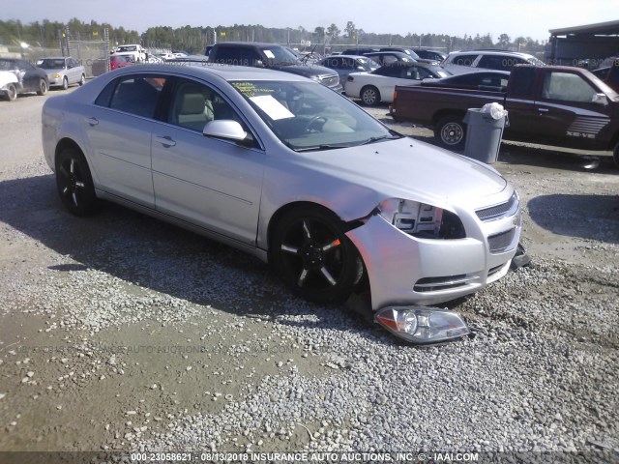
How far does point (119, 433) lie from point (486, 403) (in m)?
1.97

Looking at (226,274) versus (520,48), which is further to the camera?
(520,48)

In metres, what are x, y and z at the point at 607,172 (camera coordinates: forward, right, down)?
(9.39, 5.20, -1.04)

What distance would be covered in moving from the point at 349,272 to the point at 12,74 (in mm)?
19445

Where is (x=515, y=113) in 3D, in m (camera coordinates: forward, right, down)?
(10.09, 3.85, -2.22)

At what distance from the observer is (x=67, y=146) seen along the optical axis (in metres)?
5.82

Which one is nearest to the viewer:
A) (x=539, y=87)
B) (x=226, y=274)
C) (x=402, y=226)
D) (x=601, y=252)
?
(x=402, y=226)

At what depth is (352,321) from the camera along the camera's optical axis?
3865 mm

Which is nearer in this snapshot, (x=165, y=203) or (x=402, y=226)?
(x=402, y=226)

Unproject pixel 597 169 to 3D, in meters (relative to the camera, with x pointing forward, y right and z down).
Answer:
(9.61, 5.13, -1.11)

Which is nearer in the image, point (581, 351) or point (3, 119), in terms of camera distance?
point (581, 351)

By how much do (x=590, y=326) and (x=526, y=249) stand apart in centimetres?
161

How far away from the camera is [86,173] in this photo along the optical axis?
561 centimetres

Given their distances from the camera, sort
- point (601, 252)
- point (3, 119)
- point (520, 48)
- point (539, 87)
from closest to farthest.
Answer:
point (601, 252) → point (539, 87) → point (3, 119) → point (520, 48)

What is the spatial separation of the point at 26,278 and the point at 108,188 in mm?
1327

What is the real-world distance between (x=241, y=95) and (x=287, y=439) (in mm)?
2869

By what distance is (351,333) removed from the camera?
12.2 ft

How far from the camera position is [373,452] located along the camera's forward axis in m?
2.62

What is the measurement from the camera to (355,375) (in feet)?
10.6

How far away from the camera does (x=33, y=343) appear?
348cm

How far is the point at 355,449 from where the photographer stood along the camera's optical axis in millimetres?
2650

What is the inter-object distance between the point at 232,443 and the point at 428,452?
966 millimetres

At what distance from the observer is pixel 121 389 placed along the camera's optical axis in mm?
3059
